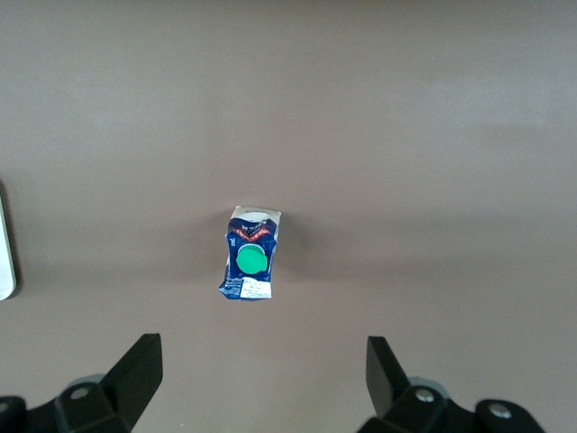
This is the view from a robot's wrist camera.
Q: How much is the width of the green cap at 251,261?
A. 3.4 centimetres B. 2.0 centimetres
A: A.
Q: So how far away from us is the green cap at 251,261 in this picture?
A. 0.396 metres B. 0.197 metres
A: A.
